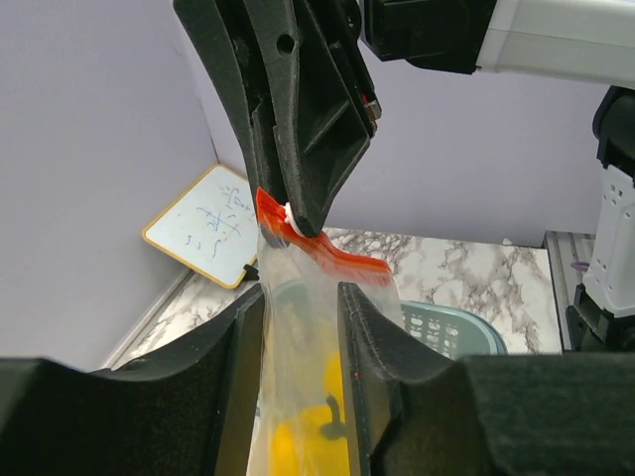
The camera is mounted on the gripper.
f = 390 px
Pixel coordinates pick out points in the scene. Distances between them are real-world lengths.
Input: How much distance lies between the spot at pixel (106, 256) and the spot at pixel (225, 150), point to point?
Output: Looks like 39.0 centimeters.
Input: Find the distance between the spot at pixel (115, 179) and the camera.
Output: Maybe 68.1 centimeters.
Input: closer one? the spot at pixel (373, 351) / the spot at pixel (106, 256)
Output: I'd say the spot at pixel (373, 351).
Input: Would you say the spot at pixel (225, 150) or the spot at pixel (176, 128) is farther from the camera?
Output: Looks like the spot at pixel (225, 150).
